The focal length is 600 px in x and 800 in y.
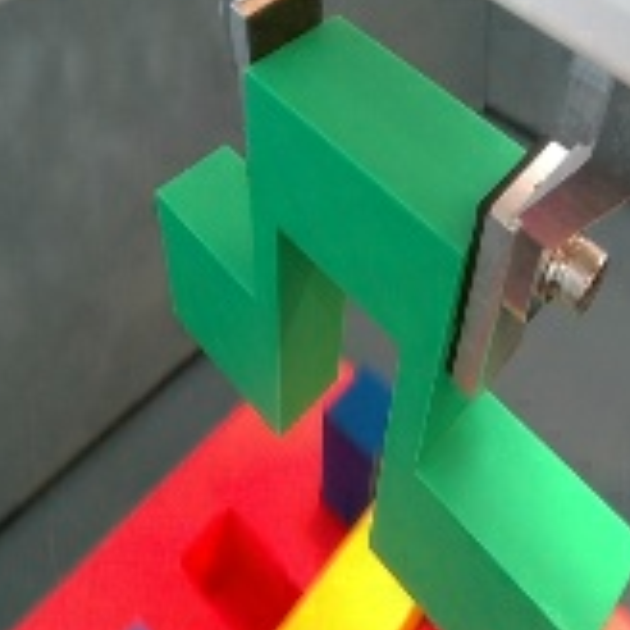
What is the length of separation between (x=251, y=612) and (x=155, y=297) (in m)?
0.178

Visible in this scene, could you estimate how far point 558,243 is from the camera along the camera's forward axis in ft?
0.330

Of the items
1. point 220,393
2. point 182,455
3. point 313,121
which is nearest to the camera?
point 313,121

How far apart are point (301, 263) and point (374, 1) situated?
1.439ft

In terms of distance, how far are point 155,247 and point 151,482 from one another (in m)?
0.122

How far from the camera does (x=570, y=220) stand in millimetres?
98

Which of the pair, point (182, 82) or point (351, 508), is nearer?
point (351, 508)

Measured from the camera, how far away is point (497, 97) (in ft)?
2.086

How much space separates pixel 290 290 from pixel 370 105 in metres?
0.052

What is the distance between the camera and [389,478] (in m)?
0.165

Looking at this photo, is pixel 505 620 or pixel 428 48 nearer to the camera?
pixel 505 620

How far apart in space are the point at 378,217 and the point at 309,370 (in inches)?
3.23

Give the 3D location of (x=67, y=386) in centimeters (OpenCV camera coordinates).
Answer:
(-15.6, 3.4, 38.3)

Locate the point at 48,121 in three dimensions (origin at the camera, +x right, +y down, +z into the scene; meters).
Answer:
(-0.169, -0.092, 0.391)

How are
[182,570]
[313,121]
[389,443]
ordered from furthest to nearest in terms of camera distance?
[182,570], [389,443], [313,121]

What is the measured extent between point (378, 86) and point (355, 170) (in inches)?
0.95

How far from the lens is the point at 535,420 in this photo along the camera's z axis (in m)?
0.413

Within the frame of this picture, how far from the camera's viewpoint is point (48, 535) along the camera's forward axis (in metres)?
0.358

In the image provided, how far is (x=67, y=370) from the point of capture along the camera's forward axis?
1.259 feet

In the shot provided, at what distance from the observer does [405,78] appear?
14.4cm

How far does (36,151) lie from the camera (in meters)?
0.386

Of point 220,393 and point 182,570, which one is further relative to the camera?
point 220,393

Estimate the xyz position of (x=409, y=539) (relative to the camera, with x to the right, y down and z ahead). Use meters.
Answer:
(0.027, 0.048, 0.169)
